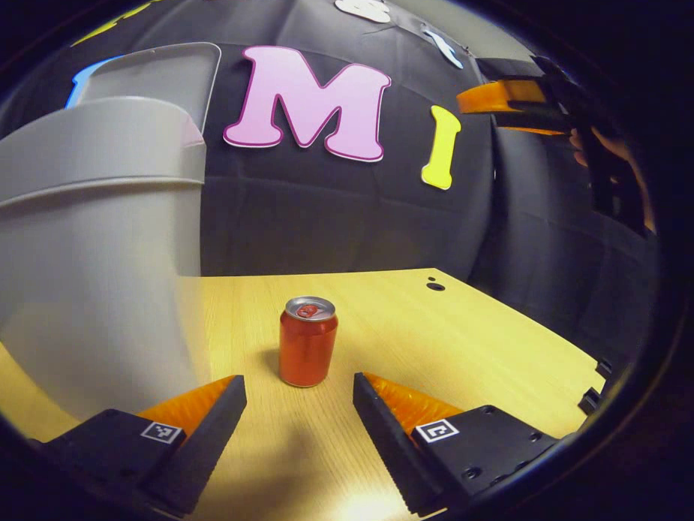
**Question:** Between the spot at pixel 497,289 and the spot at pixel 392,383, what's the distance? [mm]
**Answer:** about 960 mm

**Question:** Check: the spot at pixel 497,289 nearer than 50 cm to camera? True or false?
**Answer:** false

